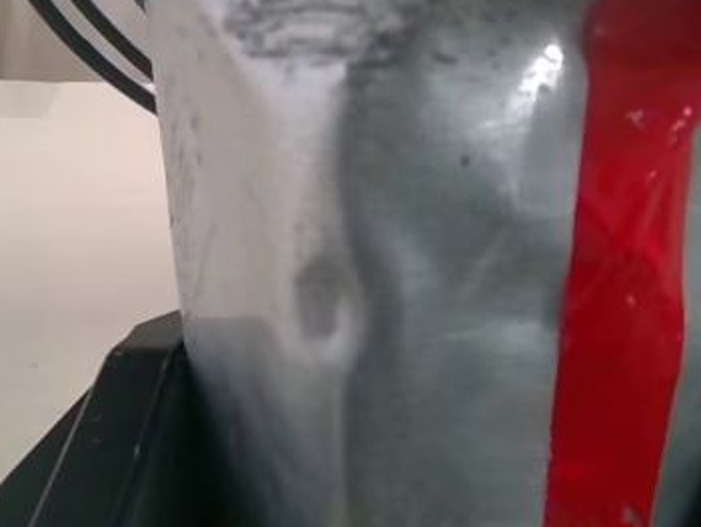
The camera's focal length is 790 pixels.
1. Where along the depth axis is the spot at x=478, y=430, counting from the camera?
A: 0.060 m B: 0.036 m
A: 0.060 m
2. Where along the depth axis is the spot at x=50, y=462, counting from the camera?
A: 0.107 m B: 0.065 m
B: 0.065 m
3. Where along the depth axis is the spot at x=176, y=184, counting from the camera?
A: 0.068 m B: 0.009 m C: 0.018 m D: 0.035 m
A: 0.068 m
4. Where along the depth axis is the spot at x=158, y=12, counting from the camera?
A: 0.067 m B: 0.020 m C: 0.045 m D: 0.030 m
A: 0.067 m
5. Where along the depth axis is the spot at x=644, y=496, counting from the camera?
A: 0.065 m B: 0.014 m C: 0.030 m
A: 0.065 m
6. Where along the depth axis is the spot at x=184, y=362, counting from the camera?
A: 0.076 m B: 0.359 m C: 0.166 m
A: 0.076 m
